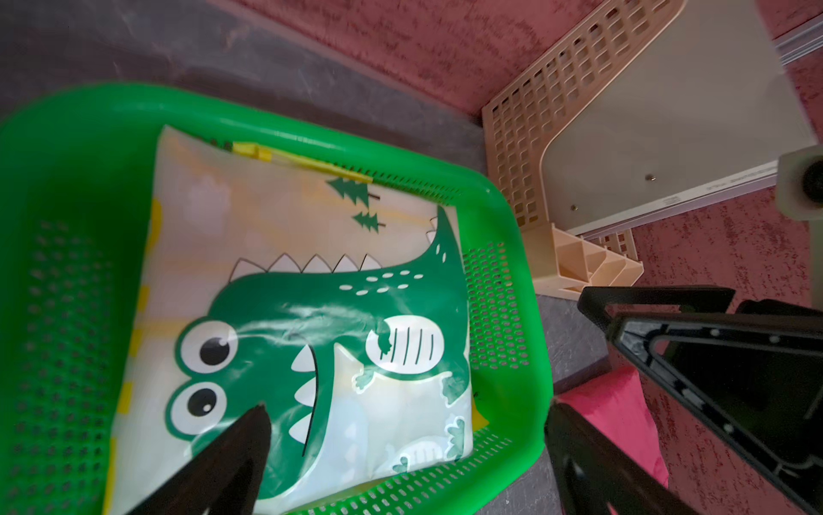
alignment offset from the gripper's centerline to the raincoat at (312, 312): left: 2 in, down: 1 in
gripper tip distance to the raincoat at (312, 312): 4 in
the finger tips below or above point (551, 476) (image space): above
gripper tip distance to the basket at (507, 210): 11 in
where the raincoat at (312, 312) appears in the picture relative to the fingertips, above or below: above
